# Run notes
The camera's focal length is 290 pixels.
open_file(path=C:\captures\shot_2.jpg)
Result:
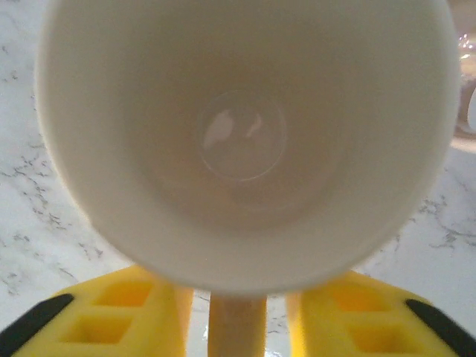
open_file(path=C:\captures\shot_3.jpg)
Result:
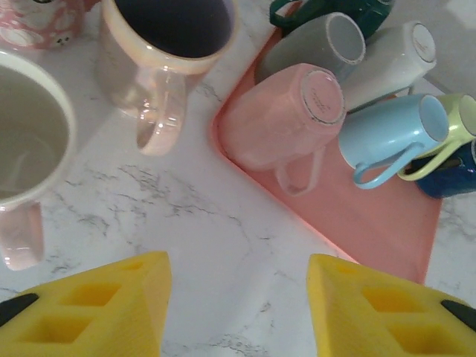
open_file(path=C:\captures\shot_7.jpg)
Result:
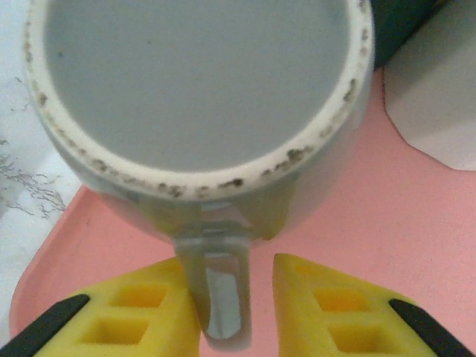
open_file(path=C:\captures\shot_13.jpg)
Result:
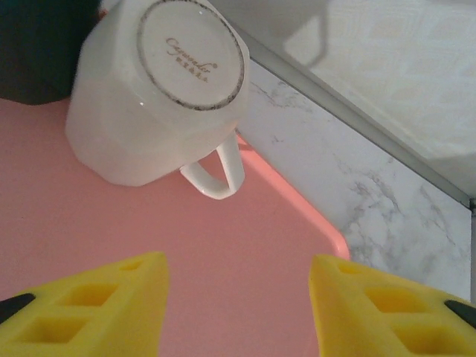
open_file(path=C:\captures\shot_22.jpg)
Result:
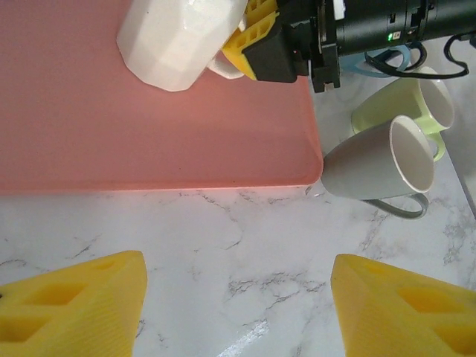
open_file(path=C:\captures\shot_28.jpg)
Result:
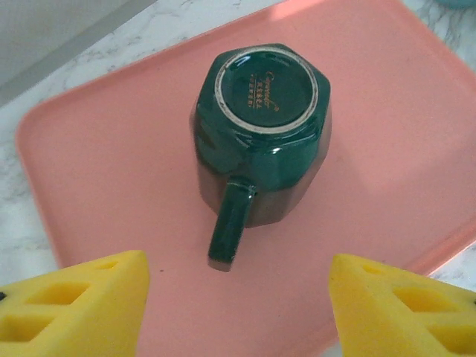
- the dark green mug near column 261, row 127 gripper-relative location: 0.01 m to the right, 0.03 m up, 0.05 m forward
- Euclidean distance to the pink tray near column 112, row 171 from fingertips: 0.17 m
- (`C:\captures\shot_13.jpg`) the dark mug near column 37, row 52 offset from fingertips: 0.09 m to the left, 0.06 m up, 0.07 m forward
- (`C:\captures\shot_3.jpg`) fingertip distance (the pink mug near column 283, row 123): 0.16 m
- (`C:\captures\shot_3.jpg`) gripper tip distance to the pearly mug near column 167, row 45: 0.25 m
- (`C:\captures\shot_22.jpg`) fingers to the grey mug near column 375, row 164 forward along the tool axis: 0.19 m
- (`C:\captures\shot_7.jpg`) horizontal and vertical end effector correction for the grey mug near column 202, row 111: 0.01 m to the left, 0.06 m up
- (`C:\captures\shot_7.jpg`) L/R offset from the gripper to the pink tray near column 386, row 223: 0.07 m to the right
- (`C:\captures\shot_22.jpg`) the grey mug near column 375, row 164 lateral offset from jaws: 0.13 m to the right
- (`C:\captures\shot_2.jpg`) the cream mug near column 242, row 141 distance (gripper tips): 0.07 m
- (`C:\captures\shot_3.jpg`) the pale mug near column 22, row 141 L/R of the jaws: left
